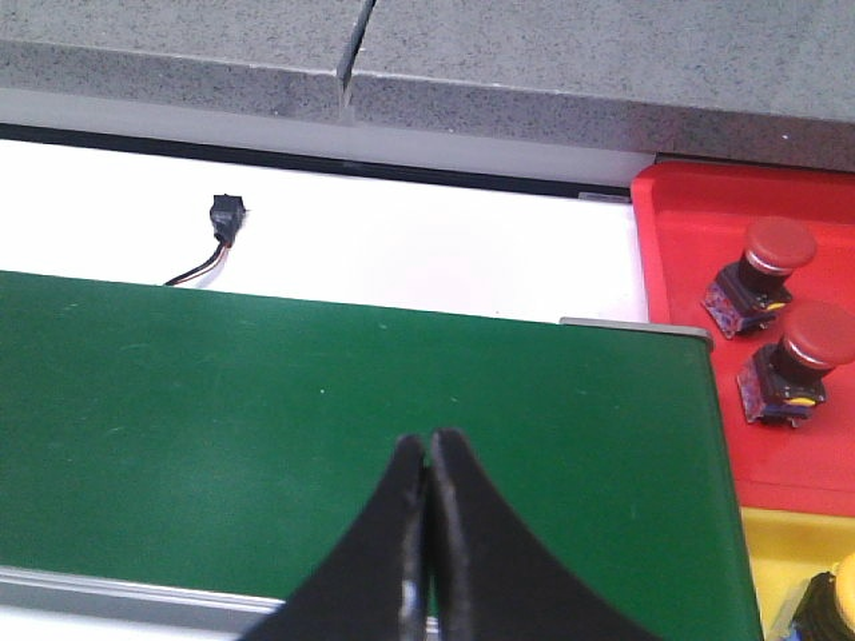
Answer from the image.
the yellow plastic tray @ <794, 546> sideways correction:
right: 18.0 centimeters
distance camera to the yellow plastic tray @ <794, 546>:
33.0 centimeters
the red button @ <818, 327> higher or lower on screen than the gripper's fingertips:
higher
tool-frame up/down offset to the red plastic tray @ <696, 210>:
down: 3.3 centimeters
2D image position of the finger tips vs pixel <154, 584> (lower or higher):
higher
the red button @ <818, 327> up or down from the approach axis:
down
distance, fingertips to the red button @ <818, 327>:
29.2 centimeters
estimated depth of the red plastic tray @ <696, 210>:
48.1 centimeters
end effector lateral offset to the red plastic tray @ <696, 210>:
right: 19.3 centimeters
